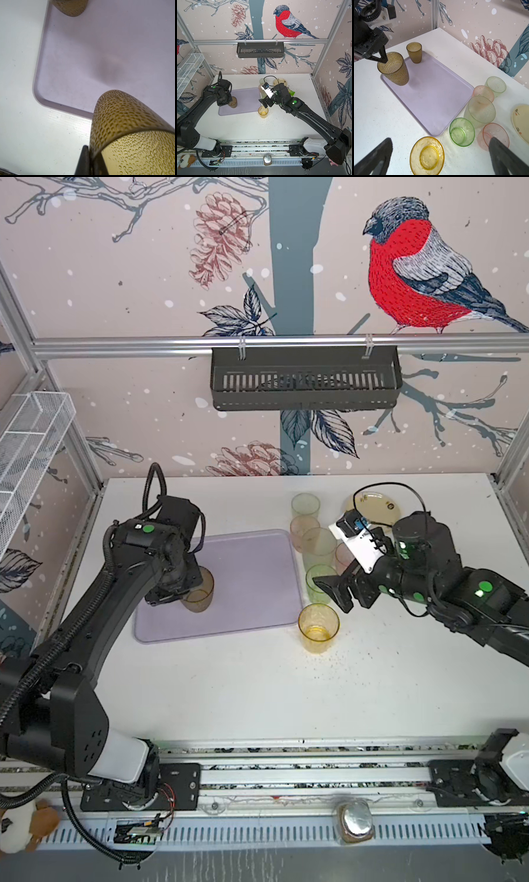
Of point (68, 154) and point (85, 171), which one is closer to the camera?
point (85, 171)

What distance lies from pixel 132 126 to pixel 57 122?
0.700 feet

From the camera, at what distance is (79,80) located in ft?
0.76

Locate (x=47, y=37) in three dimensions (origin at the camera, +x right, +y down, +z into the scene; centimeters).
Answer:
(-7.8, -9.1, 22.0)

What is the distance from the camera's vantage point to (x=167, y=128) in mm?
68

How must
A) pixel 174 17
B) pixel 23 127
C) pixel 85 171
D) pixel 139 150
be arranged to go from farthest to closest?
1. pixel 23 127
2. pixel 174 17
3. pixel 139 150
4. pixel 85 171

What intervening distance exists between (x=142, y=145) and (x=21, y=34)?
0.27m

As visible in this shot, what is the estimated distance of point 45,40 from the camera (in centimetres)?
22.2

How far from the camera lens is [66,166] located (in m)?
0.27

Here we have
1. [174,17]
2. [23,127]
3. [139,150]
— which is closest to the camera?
[139,150]

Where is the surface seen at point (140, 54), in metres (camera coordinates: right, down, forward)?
(0.105, -0.061, 0.220)

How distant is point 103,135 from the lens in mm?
76

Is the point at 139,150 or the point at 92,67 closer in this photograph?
the point at 139,150

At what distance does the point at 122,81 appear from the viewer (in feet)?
0.75

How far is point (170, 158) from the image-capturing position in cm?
9.3

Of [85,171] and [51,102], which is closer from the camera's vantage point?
[85,171]

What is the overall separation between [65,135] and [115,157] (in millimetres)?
158

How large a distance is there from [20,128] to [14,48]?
0.531ft

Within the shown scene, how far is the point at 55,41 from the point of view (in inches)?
8.70

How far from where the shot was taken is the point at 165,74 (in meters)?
0.23

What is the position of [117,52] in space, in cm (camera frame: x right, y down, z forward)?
(6.0, -6.5, 22.1)

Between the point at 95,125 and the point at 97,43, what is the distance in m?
0.17

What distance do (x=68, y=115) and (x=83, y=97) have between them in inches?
2.09
